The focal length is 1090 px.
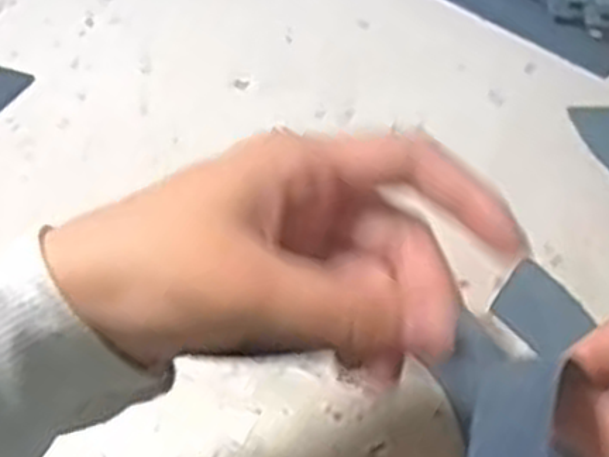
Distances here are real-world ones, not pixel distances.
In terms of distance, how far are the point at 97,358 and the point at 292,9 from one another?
26.1 cm

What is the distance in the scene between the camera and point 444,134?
1.561 feet

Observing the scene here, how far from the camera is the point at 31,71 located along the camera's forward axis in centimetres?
52.1

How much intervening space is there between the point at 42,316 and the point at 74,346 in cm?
1.2

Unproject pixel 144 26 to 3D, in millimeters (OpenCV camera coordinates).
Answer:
(-76, -97, 527)

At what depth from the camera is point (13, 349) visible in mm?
298

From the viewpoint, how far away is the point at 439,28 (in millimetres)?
507

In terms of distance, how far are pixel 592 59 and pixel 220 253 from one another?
0.27 m

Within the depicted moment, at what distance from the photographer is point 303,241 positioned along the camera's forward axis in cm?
31.7

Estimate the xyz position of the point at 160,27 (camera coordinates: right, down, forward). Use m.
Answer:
(-0.068, -0.096, 0.524)

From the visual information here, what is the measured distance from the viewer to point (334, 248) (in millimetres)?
323

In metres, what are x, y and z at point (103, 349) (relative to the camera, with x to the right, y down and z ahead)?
(-0.053, 0.032, 0.303)

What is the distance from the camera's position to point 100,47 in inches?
20.69

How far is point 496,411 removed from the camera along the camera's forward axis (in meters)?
0.25

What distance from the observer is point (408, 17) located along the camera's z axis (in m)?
0.51

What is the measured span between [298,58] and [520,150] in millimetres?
115
